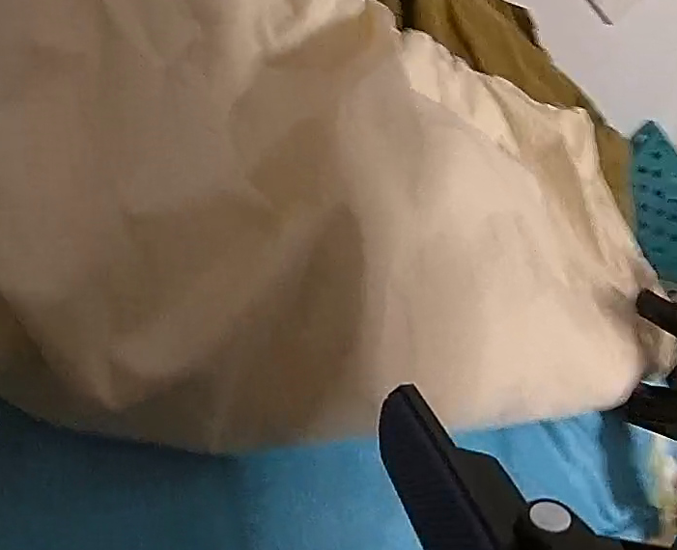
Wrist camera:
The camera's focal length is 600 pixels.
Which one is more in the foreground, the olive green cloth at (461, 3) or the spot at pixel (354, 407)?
spot at pixel (354, 407)

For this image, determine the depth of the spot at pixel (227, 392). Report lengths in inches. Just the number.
5.2

